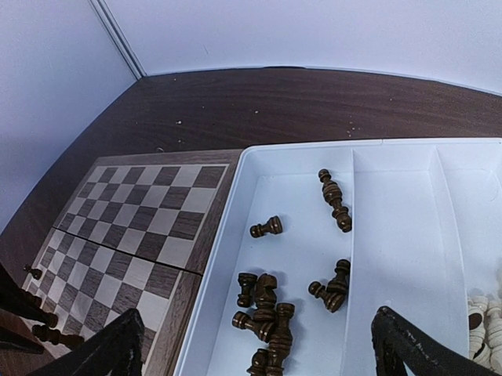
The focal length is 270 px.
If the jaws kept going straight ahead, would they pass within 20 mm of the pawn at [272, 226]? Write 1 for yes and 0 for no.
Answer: 0
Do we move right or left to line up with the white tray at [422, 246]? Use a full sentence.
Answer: The white tray at [422, 246] lies to the gripper's right.
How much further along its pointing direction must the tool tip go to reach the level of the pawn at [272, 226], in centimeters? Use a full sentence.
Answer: The pawn at [272, 226] lies ahead of the gripper tips, along the gripper axis, by 13.2 cm.
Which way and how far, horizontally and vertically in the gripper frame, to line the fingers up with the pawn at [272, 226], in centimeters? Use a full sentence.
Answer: To center the pawn at [272, 226] on the tool axis, the gripper moves 1.3 cm to the right and 3.6 cm down.
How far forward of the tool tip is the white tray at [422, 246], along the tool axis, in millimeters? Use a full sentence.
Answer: The forward distance from the fingertips along the gripper's axis to the white tray at [422, 246] is 85 mm.
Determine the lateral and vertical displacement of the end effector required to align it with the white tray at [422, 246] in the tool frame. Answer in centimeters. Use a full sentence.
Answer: Aligning the claw with the white tray at [422, 246] in gripper coordinates takes 13.3 cm to the right and 3.0 cm down.
